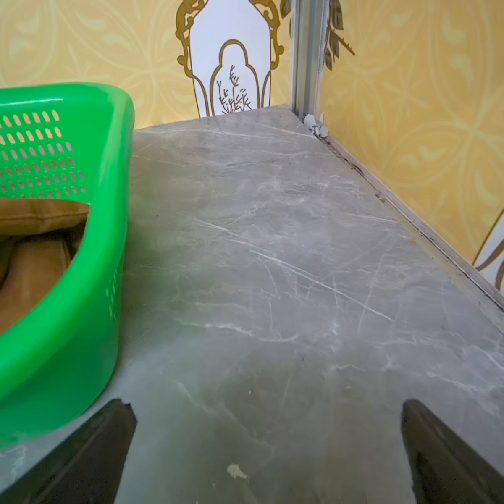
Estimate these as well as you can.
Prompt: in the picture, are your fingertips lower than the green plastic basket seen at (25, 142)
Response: Yes.

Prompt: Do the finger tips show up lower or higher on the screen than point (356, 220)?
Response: In the camera image, the finger tips appear lower than point (356, 220).

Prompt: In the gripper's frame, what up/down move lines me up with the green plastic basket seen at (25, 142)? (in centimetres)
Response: Go 5.7 centimetres up.

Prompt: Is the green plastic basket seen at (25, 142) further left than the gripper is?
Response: Yes.

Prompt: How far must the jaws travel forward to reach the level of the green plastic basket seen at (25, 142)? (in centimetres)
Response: It's 21.0 centimetres.

